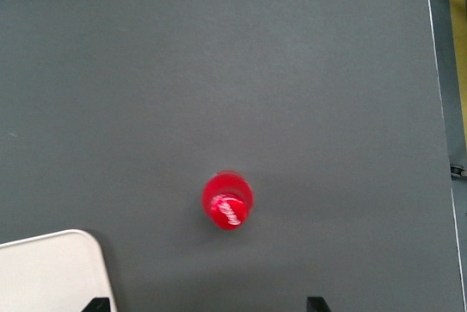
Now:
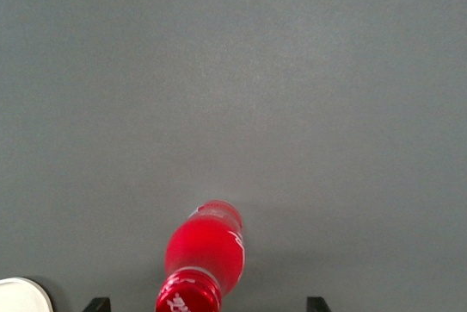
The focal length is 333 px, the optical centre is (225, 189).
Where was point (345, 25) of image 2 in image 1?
[320, 43]
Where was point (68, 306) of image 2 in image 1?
[112, 251]
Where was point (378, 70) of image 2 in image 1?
[344, 76]
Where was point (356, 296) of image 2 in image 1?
[328, 242]
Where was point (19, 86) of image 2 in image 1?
[77, 83]
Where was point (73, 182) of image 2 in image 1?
[118, 156]
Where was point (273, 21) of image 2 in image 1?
[269, 39]
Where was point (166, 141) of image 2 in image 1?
[189, 126]
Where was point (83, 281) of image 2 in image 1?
[125, 232]
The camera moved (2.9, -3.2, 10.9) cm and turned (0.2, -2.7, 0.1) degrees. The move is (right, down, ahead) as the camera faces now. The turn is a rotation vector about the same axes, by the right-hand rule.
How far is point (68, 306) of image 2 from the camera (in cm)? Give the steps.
In image 1: (112, 251)
Lens distortion: small
Without the rotation = (112, 251) rotated by (-0.2, 2.7, -0.1) degrees = (129, 251)
Disparity in x = 129 - 68 = 61 px
Pixels from centre = 129 - 225 = -96 px
Depth = (focal length * move right - pixels from centre * move ahead) / disparity = (333 * 2.9 - (-96) * 10.9) / 61 = (965.7 - (-1046.4)) / 61 = 2012.1 / 61 = 33.0 cm
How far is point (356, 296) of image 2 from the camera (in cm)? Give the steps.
In image 1: (328, 242)
Lens distortion: small
Without the rotation = (328, 242) rotated by (-0.2, 2.7, -0.1) degrees = (346, 244)
Disparity in y = 244 - 296 = -52 px
Pixels from centre = 244 - 189 = 55 px
Depth = (focal length * move down - pixels from centre * move ahead) / disparity = (333 * (-3.2) - 55 * 10.9) / (-52) = (-1065.6 - 599.5) / (-52) = -1665.1 / (-52) = 32.0 cm
